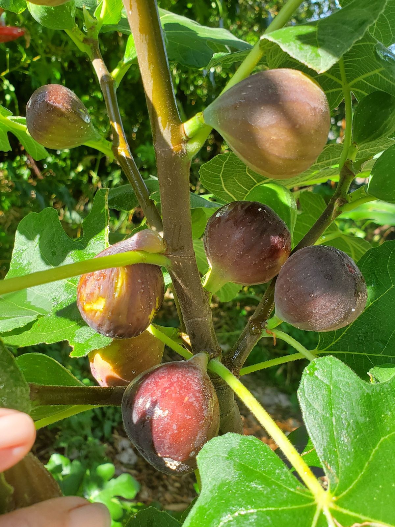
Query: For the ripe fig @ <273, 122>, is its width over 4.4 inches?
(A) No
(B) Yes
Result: (A)
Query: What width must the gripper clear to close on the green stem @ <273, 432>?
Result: 0.2 inches
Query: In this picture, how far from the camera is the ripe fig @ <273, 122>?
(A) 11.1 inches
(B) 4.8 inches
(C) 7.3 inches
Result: (A)
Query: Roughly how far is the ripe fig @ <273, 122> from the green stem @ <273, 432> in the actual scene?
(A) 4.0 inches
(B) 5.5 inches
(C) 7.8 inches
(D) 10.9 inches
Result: (B)
